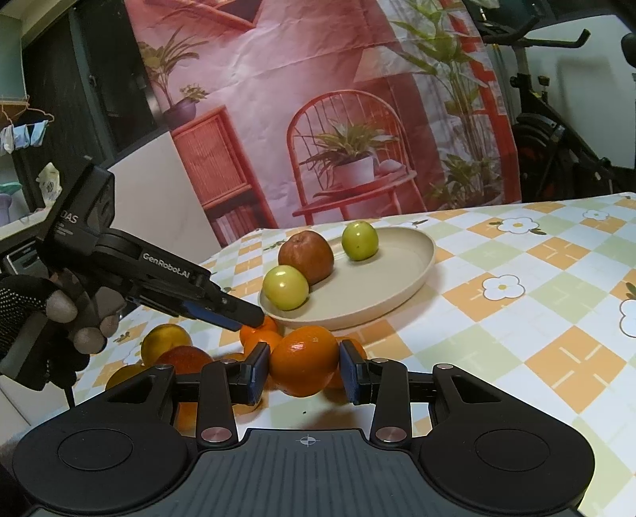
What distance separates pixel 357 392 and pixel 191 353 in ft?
0.525

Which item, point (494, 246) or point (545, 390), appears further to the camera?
point (494, 246)

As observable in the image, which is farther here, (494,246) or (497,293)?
(494,246)

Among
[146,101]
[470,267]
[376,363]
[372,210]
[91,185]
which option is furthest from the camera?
[146,101]

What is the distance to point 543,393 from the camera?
0.383ft

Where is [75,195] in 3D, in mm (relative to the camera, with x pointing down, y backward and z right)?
(-60, -163, -167)

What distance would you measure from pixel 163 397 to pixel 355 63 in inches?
41.69

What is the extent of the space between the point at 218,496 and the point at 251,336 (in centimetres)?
20.3

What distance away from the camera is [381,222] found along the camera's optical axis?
486 millimetres

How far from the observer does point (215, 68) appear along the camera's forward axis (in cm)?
76.6

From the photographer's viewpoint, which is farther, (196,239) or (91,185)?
(196,239)

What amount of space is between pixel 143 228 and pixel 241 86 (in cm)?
81.5

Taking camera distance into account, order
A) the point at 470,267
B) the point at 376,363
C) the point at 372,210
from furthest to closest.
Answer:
the point at 372,210 > the point at 470,267 > the point at 376,363

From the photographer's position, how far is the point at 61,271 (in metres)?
0.164

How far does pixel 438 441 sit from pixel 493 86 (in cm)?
130.9

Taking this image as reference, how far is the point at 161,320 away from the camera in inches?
17.46

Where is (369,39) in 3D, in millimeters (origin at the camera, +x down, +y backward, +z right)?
(-812, -753, 220)

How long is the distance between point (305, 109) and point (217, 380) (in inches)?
37.76

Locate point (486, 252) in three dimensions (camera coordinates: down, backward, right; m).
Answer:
(-0.027, -0.273, 0.194)

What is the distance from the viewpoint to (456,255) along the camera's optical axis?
29.3 centimetres

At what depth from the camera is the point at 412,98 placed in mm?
849

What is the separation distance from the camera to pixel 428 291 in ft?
0.842

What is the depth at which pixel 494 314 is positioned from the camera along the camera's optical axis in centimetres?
19.3
